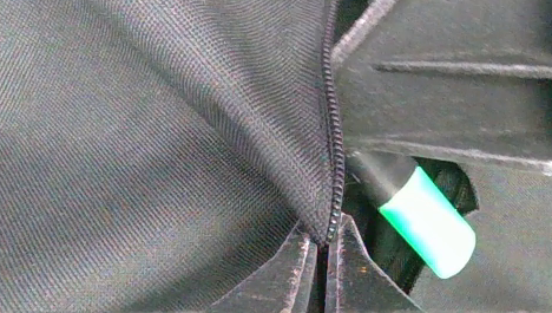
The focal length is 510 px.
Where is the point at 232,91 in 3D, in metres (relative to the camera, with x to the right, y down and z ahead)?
(-0.011, -0.018, 0.142)

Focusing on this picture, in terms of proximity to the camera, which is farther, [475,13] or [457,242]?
[457,242]

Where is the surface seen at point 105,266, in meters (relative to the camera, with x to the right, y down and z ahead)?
(-0.048, 0.031, 0.154)

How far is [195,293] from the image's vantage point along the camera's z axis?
164mm

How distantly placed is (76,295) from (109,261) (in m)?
0.012

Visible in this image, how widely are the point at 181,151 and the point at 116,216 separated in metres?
0.027

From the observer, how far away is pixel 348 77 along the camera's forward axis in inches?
5.37

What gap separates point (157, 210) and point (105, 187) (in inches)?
0.65

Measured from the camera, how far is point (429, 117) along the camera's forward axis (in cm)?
13.1

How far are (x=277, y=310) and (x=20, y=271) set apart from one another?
3.93 inches

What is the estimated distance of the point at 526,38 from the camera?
10.9 cm

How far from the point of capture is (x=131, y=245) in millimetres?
157

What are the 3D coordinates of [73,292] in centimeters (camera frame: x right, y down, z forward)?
(-5.6, 3.8, 15.1)

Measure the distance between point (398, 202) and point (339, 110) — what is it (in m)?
0.037

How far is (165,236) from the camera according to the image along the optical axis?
16.0 centimetres

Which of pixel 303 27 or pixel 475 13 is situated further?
pixel 303 27

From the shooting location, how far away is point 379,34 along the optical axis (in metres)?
0.127

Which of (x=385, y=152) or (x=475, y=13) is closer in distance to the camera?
(x=475, y=13)

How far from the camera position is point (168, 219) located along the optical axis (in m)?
0.161

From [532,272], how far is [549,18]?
153 millimetres

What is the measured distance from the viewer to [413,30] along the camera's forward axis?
0.122 meters
